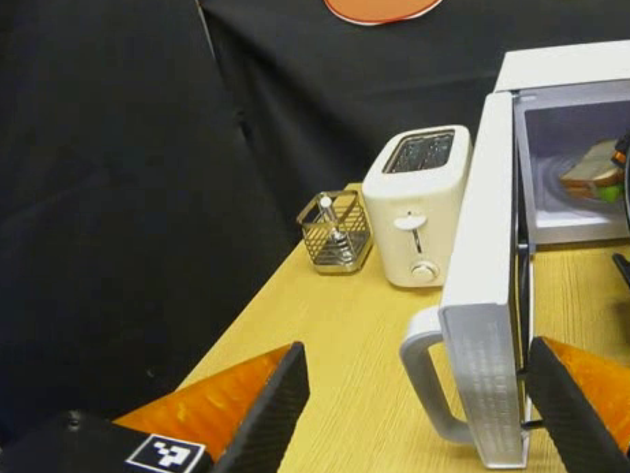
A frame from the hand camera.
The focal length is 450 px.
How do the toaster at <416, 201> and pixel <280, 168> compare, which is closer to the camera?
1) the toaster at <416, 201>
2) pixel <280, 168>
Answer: 1
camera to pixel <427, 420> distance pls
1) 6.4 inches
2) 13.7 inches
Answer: 2
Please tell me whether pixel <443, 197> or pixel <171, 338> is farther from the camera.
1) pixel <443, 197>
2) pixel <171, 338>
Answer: 2
